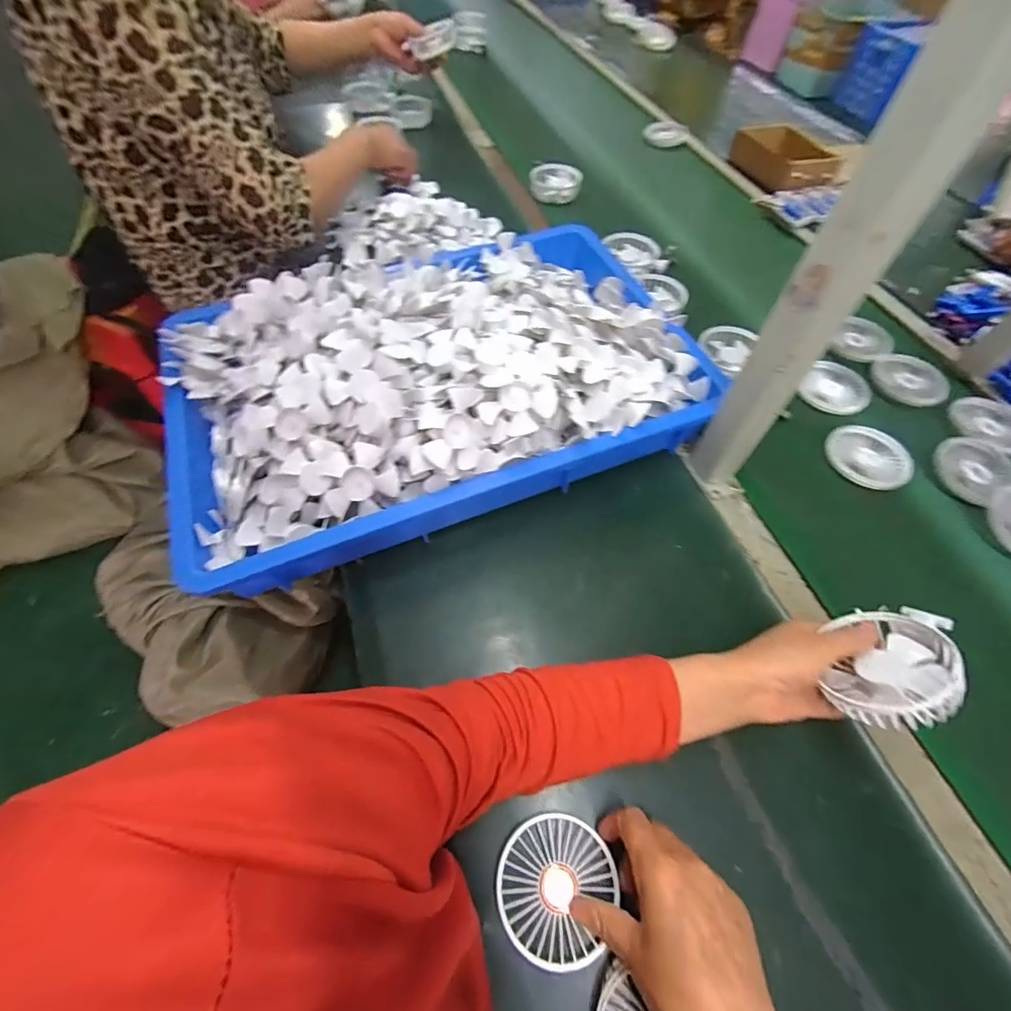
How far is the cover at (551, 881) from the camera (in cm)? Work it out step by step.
Edge pixels: (557, 812), (557, 974)
Actual span ≈ 11.7 cm
Span in the image = 974 - 812 = 162 px
Focal length ≈ 460 px
Distance from the camera = focal length × actual span / span in the image = 460 × 11.7 / 162 = 33.2 cm
